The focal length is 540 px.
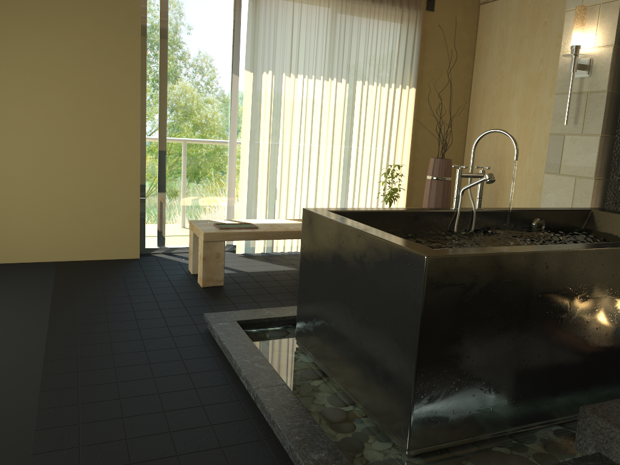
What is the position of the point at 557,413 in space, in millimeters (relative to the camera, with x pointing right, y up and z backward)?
(997, -762, -2158)

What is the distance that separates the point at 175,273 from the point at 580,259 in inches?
116

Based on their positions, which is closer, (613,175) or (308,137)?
(613,175)

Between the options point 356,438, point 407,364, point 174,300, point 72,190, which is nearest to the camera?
point 407,364

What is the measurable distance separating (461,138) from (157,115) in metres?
3.07

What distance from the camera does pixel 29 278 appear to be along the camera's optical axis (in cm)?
379

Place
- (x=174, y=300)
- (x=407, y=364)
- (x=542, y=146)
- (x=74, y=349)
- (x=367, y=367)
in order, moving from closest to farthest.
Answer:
(x=407, y=364) < (x=367, y=367) < (x=74, y=349) < (x=174, y=300) < (x=542, y=146)

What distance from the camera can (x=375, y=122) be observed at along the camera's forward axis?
514 centimetres

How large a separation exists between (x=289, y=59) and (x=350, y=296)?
3.02m

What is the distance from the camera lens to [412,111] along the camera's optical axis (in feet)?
17.4

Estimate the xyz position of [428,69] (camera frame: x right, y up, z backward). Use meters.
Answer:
(1.18, 1.54, -5.33)

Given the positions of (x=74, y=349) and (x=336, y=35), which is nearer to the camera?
(x=74, y=349)

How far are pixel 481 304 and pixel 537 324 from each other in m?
0.30

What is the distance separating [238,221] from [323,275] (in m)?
1.91

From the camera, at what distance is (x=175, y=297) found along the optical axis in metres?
3.56

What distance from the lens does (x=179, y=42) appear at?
14.8ft

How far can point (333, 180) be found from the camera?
507cm

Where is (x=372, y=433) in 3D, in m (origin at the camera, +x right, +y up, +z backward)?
(0.24, -0.80, -2.05)

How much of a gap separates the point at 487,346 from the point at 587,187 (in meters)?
2.55

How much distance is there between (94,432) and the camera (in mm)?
1964

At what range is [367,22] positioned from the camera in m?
4.93

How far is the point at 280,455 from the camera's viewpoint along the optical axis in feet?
6.20

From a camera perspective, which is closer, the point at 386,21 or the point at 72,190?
the point at 72,190
